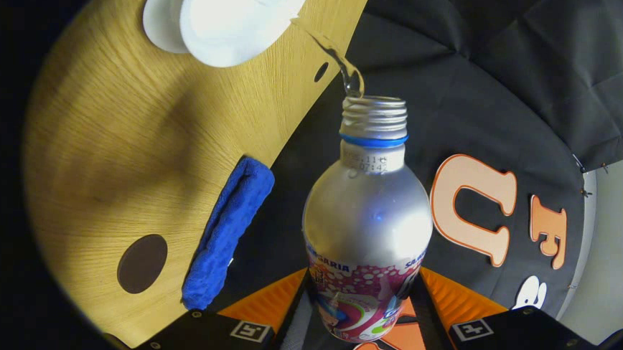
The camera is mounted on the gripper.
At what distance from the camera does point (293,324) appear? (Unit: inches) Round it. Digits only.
3
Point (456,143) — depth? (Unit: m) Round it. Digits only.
0.53
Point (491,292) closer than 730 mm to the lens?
yes
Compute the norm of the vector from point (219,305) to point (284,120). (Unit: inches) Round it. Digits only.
20
